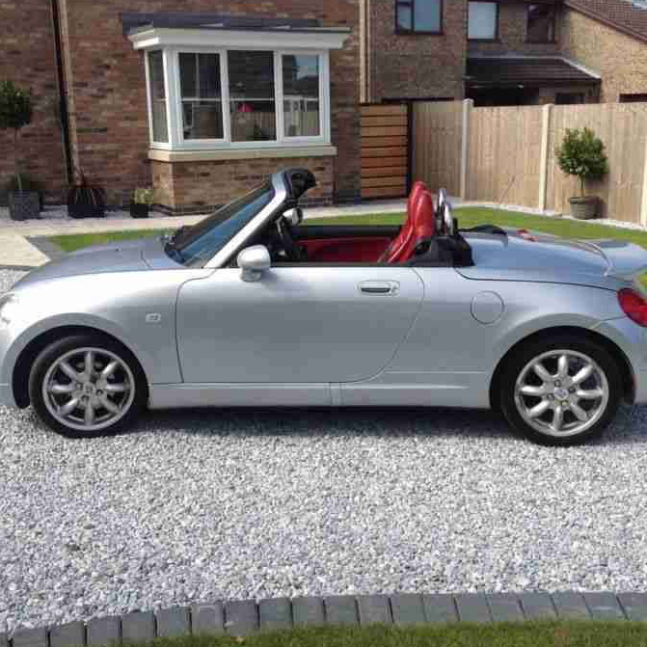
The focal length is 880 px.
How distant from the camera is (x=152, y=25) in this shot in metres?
15.1

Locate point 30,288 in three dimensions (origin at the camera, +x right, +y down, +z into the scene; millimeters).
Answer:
(-1657, -196, 4984)

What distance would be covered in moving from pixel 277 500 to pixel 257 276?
4.06ft

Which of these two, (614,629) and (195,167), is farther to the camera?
(195,167)

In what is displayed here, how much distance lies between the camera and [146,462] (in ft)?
15.5

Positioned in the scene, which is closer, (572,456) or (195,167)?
(572,456)

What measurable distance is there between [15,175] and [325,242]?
12.9 meters

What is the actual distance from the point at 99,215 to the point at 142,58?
312cm

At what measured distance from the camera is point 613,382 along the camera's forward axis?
15.7 ft

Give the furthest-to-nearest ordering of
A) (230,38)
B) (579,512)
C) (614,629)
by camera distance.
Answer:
(230,38)
(579,512)
(614,629)

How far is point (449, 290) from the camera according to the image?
4.73 metres

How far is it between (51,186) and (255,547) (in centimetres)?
1533

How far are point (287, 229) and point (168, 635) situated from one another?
300 centimetres

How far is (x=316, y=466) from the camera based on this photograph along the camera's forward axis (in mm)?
4653

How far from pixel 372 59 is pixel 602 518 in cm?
2494

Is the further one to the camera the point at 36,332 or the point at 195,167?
the point at 195,167

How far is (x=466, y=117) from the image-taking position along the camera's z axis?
18.4 meters

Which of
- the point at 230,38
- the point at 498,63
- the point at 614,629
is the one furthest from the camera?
the point at 498,63

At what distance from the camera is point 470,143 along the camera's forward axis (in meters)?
18.5

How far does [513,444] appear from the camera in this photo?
4961 millimetres

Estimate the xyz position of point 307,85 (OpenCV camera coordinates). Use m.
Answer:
(-0.32, -4.60, 16.96)

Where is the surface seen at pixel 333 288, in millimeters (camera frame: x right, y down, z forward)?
(52, -187, 4738)

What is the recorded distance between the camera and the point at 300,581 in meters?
3.52
